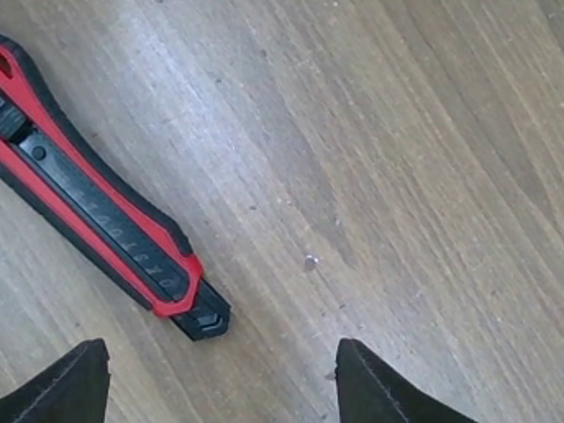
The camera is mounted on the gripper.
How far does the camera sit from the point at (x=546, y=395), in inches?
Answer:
10.4
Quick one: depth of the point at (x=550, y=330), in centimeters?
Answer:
26.7
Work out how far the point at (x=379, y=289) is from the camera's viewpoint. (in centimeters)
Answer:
26.3
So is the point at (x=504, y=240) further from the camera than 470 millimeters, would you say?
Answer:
No
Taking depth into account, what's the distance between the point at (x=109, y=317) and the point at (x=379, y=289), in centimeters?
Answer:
11.0
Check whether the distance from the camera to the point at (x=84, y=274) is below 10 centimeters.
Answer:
No
